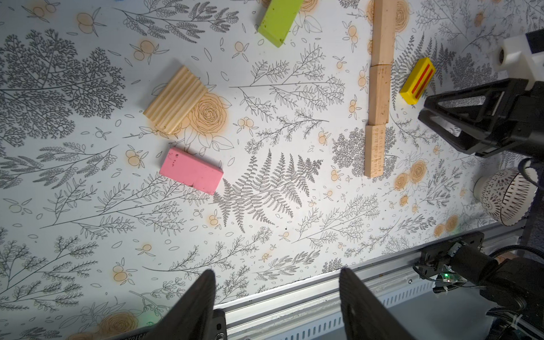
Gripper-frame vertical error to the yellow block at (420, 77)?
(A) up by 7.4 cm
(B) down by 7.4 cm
(A) up by 7.4 cm
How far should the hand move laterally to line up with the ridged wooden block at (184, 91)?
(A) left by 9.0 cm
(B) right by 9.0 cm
(A) left by 9.0 cm
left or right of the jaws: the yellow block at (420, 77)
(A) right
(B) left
(A) right
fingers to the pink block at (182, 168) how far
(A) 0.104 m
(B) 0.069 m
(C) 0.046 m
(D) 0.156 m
(D) 0.156 m
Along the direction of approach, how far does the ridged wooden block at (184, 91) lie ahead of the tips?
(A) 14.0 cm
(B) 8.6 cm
(A) 14.0 cm
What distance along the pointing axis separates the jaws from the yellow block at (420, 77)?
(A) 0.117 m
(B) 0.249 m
(B) 0.249 m
